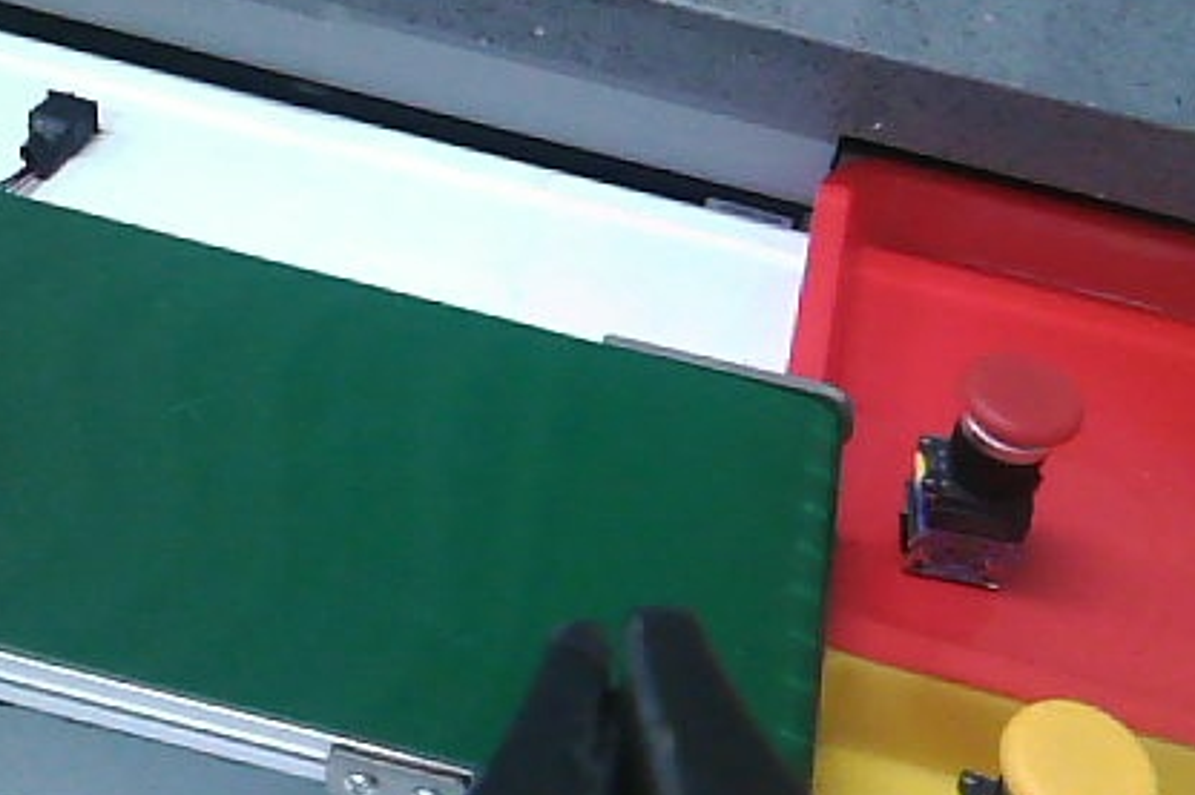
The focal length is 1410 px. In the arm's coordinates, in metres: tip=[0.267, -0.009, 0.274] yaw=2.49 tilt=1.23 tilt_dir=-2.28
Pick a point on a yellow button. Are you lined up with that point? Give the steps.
Yellow button: pixel (1075, 770)
Spot straight below the gripper: below the picture
Offset right in the picture ≈ 0.131 m
Offset up in the picture ≈ 0.124 m
Picture right, in the arm's axes = (cos(yaw), sin(yaw)) = (cos(2.49), sin(2.49)) = (-0.795, 0.606)
Picture up, in the arm's axes = (-sin(yaw), cos(yaw)) = (-0.606, -0.795)
Move = offset right × picture right + offset up × picture up = 0.131 × (-0.795, 0.606) + 0.124 × (-0.606, -0.795) = (-0.179, -0.019) m
Target = tip + move = (0.267, -0.009) + (-0.179, -0.019) = (0.088, -0.028) m
Distance to move = √((-0.179)² + (-0.019)²) = 0.180 m
Lined up (within 0.02 m)? 0.180 ≥ 0.02, so no
